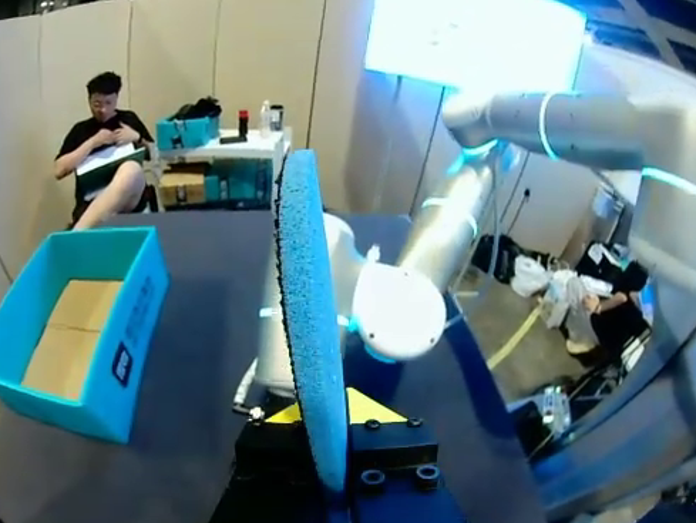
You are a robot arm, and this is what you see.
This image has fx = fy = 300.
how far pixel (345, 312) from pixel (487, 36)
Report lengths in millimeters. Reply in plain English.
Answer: Between pixel (345, 312) and pixel (487, 36), the distance is 1418 mm.
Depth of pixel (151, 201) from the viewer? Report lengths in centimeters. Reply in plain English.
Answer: Along the camera's viewing axis, pixel (151, 201) is 141.2 cm out.
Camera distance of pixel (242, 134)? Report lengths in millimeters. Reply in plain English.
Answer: The camera is separated from pixel (242, 134) by 1580 mm.
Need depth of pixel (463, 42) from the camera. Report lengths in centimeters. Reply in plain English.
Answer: Along the camera's viewing axis, pixel (463, 42) is 105.4 cm out.
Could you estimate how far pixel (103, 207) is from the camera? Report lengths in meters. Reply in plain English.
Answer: Pixel (103, 207) appears at a camera distance of 0.887 m.
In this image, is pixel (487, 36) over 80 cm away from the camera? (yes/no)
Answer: Yes
